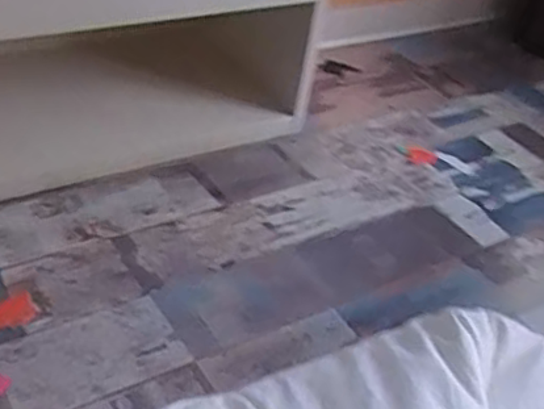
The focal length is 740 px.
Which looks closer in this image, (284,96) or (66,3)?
(66,3)

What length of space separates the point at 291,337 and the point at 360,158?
58.4cm

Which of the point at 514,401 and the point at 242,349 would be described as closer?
the point at 514,401

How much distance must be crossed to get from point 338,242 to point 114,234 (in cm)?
44.0

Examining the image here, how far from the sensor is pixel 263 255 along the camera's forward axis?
145.6cm

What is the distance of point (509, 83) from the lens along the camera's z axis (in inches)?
82.99

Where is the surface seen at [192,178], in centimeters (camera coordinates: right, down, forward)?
(-17.3, -5.8, 161.4)

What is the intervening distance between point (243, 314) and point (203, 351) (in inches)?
4.31

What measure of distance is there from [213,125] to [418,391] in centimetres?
121.4

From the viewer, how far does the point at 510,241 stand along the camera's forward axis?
1.544 m

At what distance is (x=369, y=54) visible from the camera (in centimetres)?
213.7

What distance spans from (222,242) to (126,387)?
387 mm

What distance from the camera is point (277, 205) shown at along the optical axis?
156.6 centimetres

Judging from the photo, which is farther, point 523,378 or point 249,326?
point 249,326

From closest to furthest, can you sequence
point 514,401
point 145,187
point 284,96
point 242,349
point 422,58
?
point 514,401, point 242,349, point 145,187, point 284,96, point 422,58

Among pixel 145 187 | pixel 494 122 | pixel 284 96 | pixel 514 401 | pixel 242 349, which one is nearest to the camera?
pixel 514 401

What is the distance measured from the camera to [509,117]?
195.4cm

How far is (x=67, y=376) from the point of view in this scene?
3.832ft

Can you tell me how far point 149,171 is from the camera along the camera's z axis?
5.366ft

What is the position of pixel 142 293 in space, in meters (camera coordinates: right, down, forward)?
(-0.231, 0.159, 1.329)

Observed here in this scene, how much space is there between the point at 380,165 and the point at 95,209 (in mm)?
657

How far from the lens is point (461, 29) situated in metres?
2.252

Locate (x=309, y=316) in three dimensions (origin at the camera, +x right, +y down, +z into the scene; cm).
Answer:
(6.7, 19.9, 133.4)
